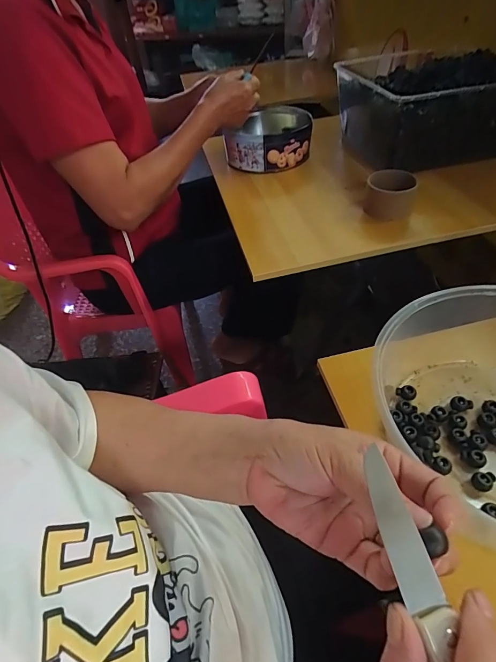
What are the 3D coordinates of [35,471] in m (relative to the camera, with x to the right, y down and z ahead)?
(-0.110, 0.073, 0.191)

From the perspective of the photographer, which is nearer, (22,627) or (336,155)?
(22,627)

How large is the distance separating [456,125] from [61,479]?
0.861m

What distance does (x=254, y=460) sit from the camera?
0.796ft

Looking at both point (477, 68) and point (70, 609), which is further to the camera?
point (477, 68)

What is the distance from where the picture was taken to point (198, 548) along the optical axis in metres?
0.317

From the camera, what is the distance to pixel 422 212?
0.638 meters

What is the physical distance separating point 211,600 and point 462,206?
68.1 centimetres

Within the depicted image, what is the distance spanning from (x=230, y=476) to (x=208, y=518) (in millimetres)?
141

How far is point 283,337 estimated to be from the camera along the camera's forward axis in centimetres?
108.0

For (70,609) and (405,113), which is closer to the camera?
(70,609)

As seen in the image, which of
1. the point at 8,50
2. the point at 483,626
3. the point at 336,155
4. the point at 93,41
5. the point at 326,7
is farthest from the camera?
the point at 326,7

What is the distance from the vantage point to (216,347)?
114.7 centimetres

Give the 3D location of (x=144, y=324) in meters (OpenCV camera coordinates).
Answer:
(-0.247, -0.015, 0.876)

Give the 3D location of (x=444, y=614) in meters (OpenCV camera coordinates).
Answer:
(0.084, 0.121, 0.157)

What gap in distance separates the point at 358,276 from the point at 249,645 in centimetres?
78.2

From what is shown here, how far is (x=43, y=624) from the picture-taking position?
0.167 metres

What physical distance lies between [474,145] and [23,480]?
955 mm

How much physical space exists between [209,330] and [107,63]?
81.1 cm

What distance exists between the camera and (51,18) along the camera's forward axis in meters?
0.562

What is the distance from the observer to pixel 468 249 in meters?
0.844

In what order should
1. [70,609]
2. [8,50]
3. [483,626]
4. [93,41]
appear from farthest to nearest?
[93,41] > [8,50] > [70,609] > [483,626]

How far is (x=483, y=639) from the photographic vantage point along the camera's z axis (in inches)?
5.80
